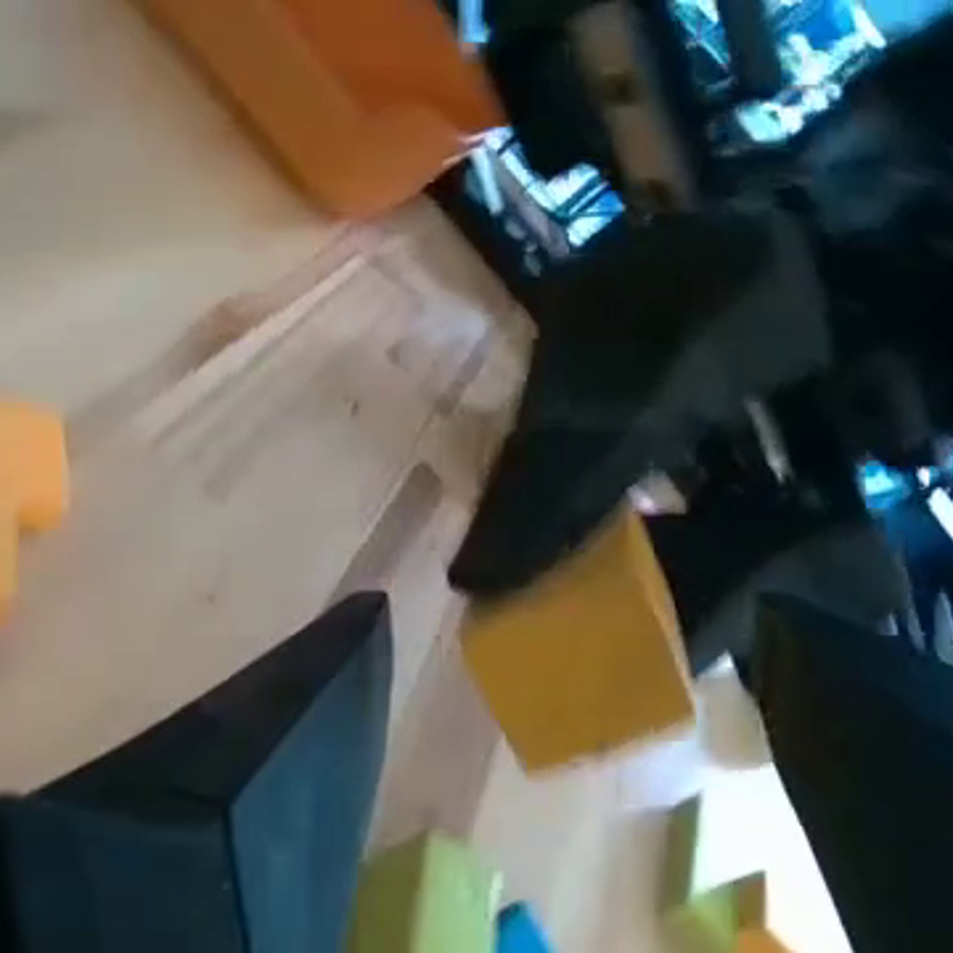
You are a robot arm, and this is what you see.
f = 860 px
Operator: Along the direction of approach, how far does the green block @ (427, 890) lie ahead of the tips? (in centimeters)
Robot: 7.5 centimeters.
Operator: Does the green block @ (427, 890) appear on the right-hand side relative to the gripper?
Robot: No.
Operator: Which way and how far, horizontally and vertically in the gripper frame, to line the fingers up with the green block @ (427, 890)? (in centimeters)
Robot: Left 3.0 centimeters; down 12.3 centimeters.
